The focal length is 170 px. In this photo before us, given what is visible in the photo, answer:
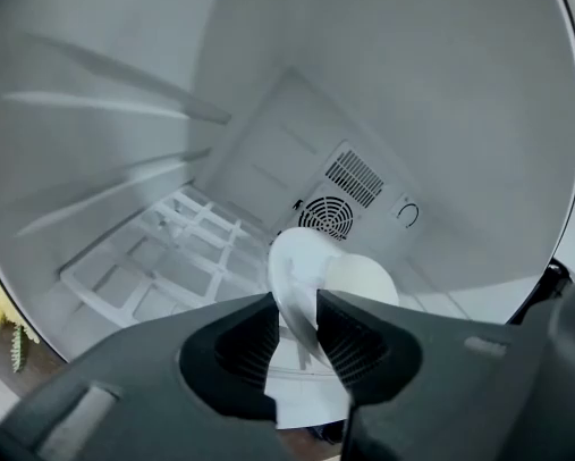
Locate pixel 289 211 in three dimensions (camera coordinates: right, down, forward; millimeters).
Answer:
(3, -26, 238)

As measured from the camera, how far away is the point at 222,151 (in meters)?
0.19

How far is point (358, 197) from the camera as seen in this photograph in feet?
0.77

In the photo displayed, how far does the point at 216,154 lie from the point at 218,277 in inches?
5.61

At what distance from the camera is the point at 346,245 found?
276mm

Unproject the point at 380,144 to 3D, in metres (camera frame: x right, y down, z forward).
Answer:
(0.122, -0.111, 0.187)

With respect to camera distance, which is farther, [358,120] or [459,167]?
[358,120]

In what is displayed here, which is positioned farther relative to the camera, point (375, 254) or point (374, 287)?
point (375, 254)

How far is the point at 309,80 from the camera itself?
5.93 inches

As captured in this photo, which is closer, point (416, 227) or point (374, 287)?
point (374, 287)

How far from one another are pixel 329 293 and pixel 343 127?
0.19 m

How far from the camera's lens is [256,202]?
231 mm

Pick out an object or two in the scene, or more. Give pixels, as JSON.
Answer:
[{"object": "white wire fridge shelf", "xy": [187, 242]}]

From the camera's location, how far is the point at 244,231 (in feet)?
0.58

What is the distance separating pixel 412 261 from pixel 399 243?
4.0 centimetres

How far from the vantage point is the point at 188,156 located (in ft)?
0.42

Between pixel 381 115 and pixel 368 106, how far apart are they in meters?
0.02

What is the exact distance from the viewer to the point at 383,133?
15.9cm
